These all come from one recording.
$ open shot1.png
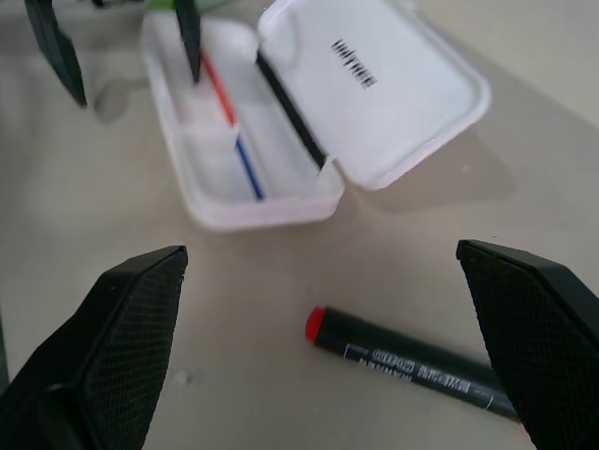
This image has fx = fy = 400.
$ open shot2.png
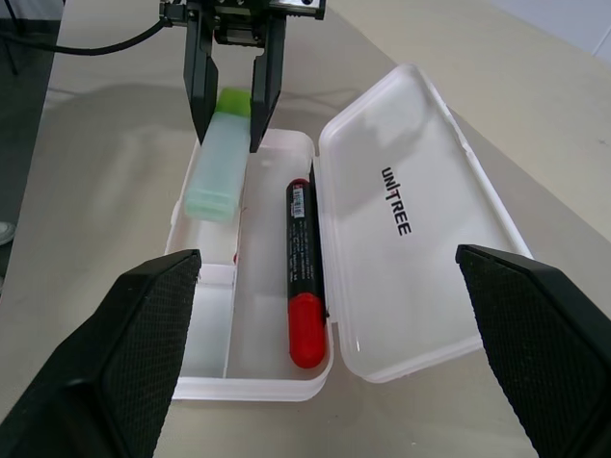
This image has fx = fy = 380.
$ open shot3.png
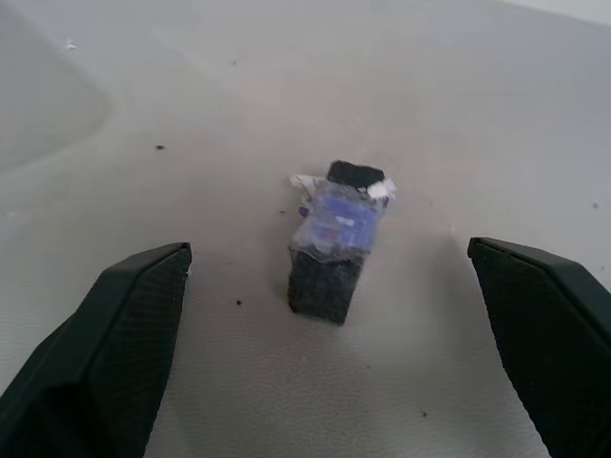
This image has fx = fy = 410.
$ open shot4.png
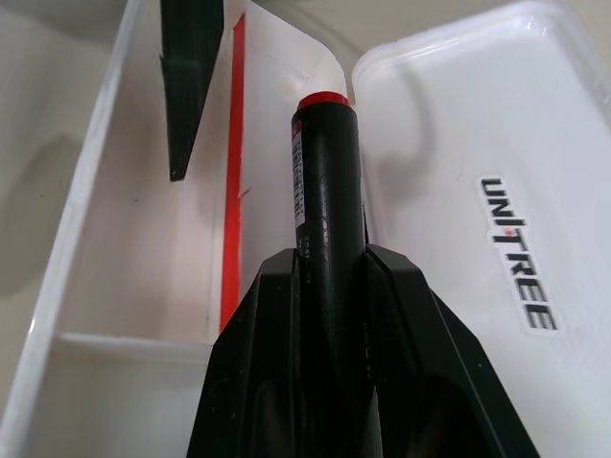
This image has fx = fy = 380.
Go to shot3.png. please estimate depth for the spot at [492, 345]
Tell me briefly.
Looks like 0.095 meters.
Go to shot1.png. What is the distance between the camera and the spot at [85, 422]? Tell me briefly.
About 0.055 meters from the camera.
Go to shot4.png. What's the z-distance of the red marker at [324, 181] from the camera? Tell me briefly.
0.094 meters or so.
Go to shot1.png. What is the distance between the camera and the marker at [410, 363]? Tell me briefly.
It's about 0.190 meters away.
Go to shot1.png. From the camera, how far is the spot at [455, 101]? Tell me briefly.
It's 0.199 meters away.
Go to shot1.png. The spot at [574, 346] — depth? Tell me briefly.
0.062 meters.
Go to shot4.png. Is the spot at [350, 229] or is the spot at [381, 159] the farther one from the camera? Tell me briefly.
The spot at [381, 159] is farther.
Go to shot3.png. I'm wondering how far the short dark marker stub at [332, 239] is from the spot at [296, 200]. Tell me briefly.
Just about 0.032 meters.
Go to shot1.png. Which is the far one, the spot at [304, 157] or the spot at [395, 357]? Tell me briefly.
That's the spot at [304, 157].
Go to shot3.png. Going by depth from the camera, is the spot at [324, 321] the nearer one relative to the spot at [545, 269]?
nope
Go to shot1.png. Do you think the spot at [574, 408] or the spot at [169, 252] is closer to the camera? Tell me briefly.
The spot at [574, 408] is closest.
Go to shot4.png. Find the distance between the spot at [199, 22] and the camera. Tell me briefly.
Close to 0.101 meters.
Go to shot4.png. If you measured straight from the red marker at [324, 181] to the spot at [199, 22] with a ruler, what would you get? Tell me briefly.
They're about 0.056 meters apart.
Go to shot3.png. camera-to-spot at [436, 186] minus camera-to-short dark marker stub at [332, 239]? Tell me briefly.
The spot at [436, 186] is 0.036 meters farther back.
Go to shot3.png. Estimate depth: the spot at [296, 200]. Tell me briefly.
Roughly 0.120 meters from the viewpoint.
